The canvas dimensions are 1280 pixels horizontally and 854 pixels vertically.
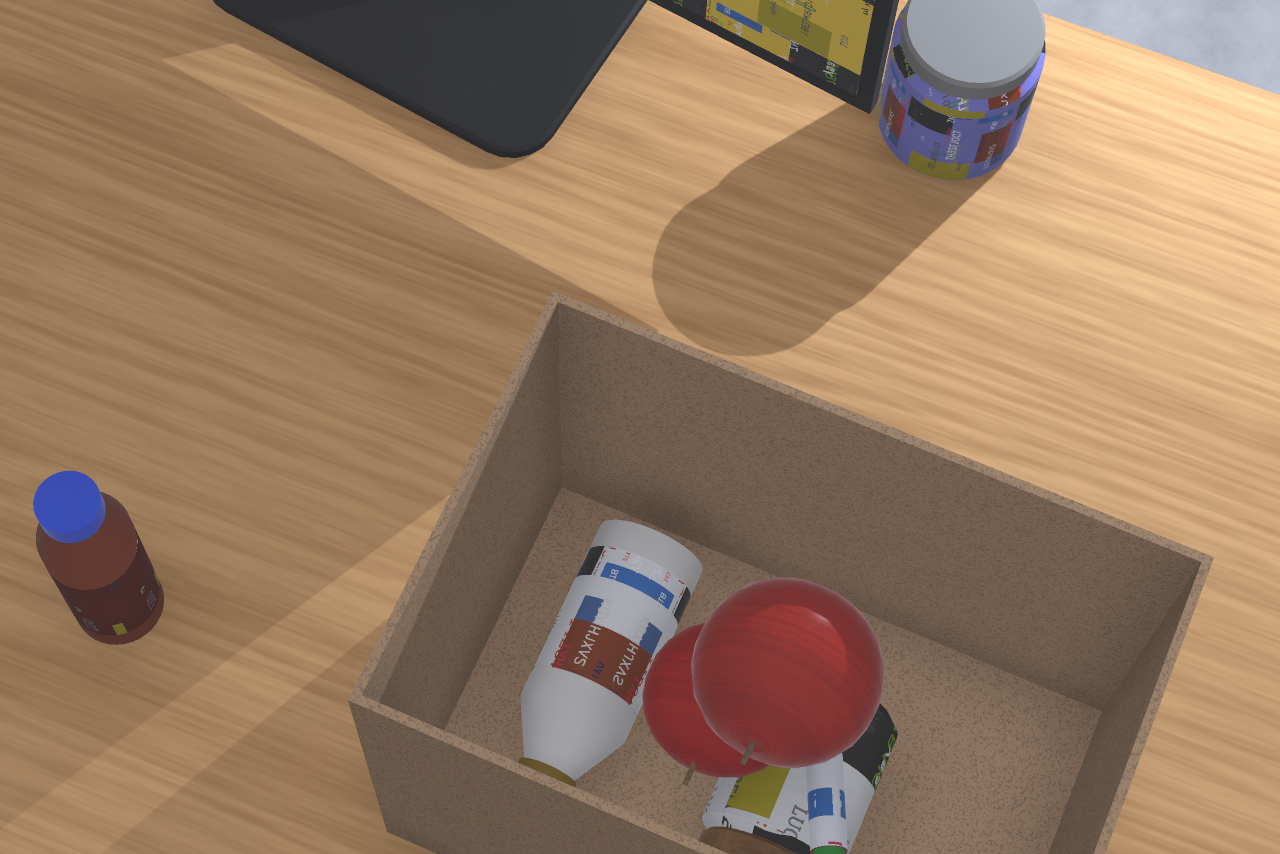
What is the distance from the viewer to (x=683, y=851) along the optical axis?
1.001m

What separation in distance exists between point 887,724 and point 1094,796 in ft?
0.398

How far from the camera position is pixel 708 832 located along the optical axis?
1.165 m

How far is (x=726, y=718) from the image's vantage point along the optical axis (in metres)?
1.054

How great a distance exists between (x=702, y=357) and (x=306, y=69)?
0.404 meters

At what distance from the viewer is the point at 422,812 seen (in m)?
1.142

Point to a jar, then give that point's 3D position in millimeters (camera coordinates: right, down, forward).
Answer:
[960, 83], at (161, -173, 1271)

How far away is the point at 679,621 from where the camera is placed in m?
1.229

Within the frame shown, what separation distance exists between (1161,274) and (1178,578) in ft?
1.029

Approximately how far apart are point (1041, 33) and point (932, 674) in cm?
32.9

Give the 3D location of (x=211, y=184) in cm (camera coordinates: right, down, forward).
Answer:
(-22.9, -13.0, 134.9)

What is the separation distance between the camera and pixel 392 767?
3.564 feet

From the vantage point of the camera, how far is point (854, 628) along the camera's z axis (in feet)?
3.457

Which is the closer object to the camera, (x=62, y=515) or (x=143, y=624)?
(x=62, y=515)

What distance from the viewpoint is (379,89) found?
1365 millimetres

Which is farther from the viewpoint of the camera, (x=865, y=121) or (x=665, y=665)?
(x=865, y=121)

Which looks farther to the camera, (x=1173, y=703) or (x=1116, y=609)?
(x=1173, y=703)

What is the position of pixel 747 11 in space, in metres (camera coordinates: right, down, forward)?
(0.054, -0.207, 1.256)
